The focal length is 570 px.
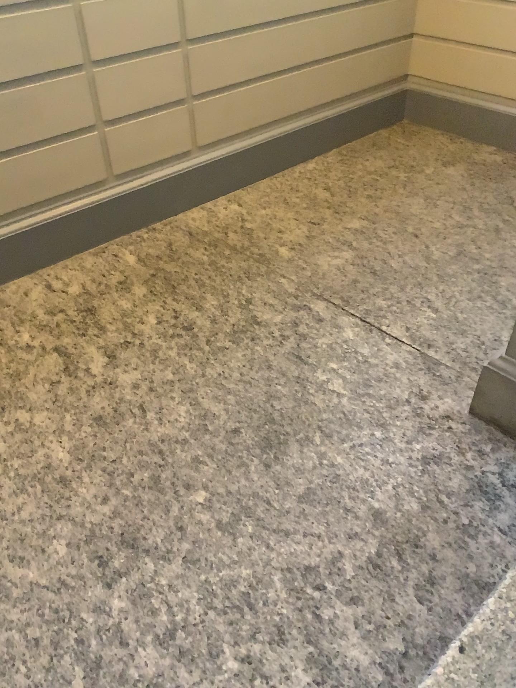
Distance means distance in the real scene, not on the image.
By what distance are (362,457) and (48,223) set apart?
2087 mm

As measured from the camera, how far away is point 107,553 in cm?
183

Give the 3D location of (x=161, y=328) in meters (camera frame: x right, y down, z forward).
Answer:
(-0.46, -0.04, 2.74)

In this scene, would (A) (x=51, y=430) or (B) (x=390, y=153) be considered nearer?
(A) (x=51, y=430)

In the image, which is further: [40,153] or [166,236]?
[166,236]

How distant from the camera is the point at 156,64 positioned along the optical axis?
10.3 feet

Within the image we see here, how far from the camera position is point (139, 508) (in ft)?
6.42

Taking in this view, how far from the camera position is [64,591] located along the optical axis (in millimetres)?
1736

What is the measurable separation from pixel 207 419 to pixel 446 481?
92 cm

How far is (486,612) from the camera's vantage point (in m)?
1.50

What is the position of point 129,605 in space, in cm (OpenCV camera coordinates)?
(-38, 80, 170)

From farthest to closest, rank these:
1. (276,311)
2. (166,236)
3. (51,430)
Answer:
(166,236) → (276,311) → (51,430)

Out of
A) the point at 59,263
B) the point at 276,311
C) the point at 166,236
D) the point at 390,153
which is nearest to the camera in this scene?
the point at 276,311

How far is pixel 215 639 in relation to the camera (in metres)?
1.61

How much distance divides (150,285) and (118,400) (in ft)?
2.80

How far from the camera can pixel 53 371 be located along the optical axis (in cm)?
252

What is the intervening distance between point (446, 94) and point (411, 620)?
4.05m

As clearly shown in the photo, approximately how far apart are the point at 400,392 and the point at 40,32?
7.56ft

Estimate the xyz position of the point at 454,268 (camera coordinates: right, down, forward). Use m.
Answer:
(1.06, -0.36, 3.07)

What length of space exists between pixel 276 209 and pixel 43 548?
2.50m

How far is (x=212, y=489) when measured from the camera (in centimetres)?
201

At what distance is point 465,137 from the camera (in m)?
4.47
